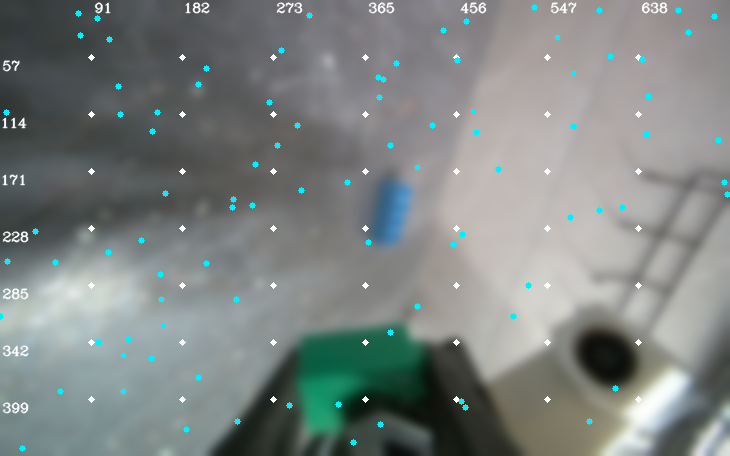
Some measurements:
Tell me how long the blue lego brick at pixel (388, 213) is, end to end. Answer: Looks like 6.5 centimetres.
